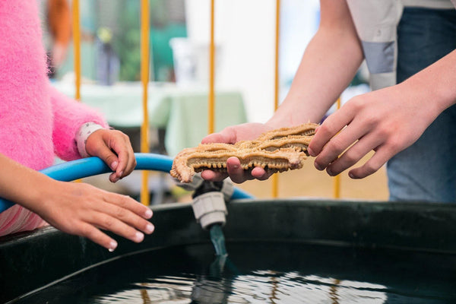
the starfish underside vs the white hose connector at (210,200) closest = The starfish underside.
